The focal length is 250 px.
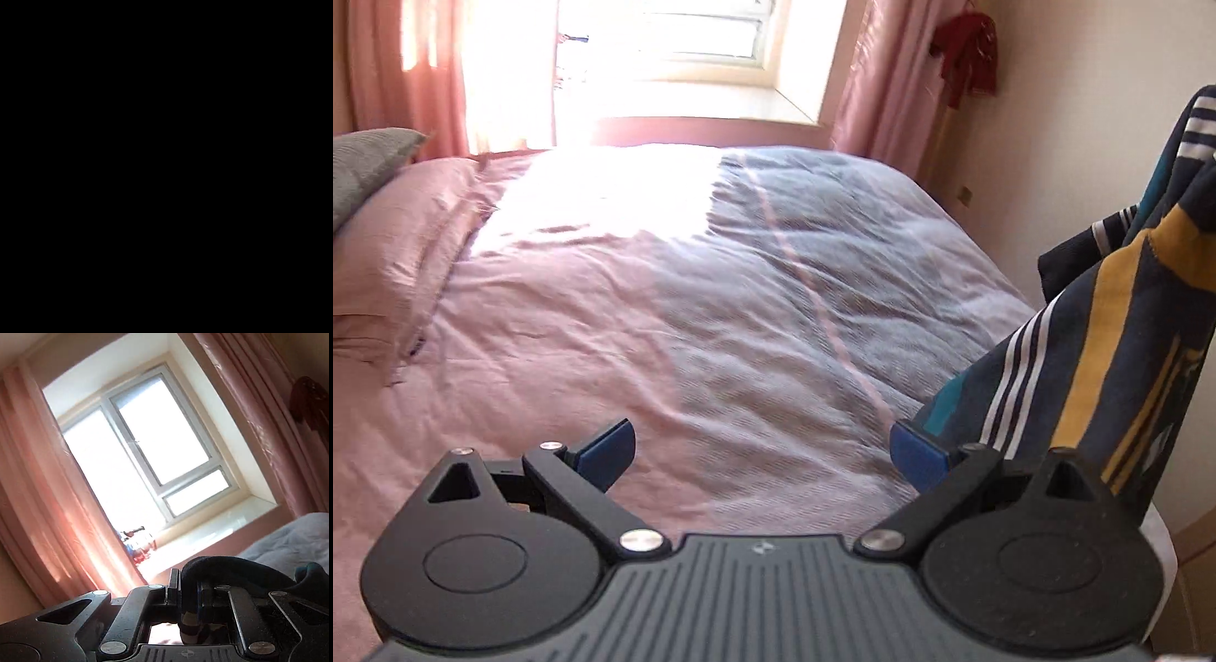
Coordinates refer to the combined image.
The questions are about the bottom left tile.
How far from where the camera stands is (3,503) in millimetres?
1747

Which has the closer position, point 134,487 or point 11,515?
point 11,515

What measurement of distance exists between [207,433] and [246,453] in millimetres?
659

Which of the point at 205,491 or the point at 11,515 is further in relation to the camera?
the point at 205,491

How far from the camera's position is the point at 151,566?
2.041 metres

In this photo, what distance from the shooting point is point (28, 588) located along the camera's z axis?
6.385ft

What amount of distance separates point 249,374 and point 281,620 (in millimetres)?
1813

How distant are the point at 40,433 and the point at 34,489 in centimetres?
41.8

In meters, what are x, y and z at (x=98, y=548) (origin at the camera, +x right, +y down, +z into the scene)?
(-0.468, 0.347, 1.728)

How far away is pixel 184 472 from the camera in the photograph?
96.98 inches

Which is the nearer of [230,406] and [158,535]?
[230,406]

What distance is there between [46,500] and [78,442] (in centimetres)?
88.3

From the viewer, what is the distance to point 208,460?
8.030 feet

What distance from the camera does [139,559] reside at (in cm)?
222.1

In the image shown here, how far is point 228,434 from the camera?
6.724 ft

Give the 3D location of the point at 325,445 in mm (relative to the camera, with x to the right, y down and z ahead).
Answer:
(1146, -392, 1541)

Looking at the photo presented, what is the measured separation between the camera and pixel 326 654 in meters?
0.045
